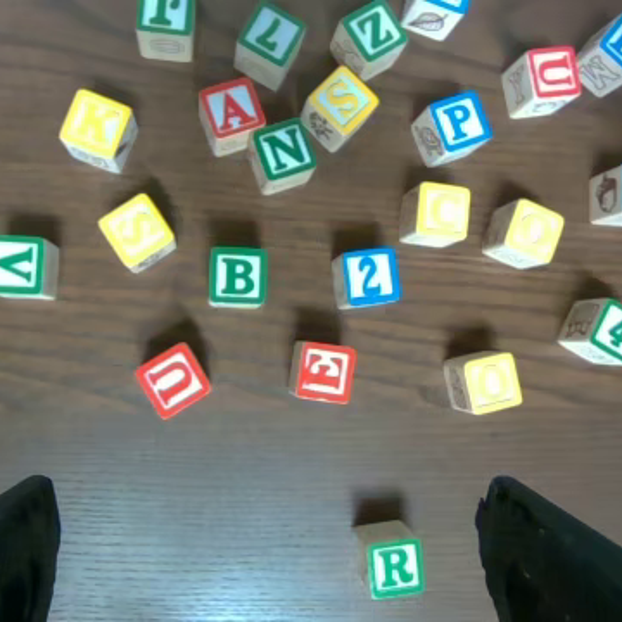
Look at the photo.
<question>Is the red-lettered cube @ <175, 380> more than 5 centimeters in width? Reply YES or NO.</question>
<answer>NO</answer>
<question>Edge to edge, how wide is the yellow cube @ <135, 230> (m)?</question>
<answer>0.030</answer>
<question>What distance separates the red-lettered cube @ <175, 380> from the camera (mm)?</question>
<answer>294</answer>
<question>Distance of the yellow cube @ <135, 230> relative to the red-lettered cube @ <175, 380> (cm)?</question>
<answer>8.2</answer>
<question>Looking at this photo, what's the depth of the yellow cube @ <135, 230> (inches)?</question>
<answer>11.7</answer>
